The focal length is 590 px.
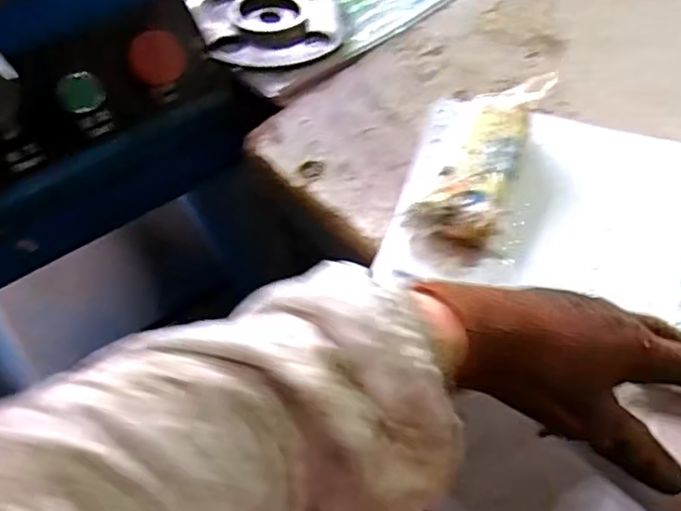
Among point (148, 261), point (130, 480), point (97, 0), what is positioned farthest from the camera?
point (148, 261)

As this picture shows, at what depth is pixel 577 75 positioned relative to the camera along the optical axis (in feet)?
1.779

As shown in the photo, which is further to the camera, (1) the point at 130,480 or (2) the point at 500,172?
(2) the point at 500,172

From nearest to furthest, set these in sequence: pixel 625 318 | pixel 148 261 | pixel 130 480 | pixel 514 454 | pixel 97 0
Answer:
pixel 130 480
pixel 625 318
pixel 97 0
pixel 514 454
pixel 148 261

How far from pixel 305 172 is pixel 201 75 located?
0.136 m

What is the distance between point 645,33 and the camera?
0.578 metres

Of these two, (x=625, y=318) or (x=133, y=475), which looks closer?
(x=133, y=475)

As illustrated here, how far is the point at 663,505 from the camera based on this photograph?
1.138 feet

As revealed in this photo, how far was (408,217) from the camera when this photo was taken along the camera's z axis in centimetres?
40.5

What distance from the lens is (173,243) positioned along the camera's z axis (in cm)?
106.2

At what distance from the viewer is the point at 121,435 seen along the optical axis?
0.177 m

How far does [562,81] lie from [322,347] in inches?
16.82

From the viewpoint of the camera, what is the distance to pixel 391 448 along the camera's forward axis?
20.0 cm

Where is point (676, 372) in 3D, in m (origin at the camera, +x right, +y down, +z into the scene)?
(0.158, 0.055, 0.275)

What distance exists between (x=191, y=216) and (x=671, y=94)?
757mm

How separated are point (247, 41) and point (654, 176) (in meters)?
0.371

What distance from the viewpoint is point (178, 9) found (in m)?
0.496

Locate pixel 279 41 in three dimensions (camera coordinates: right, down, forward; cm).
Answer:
(-5.7, -20.2, 56.0)

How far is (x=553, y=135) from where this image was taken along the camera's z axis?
0.481 m

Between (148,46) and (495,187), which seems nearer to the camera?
(495,187)

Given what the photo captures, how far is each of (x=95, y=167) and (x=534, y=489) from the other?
19.85 inches

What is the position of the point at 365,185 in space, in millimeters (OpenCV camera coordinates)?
(20, -54, 458)

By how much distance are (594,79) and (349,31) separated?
23.2 centimetres
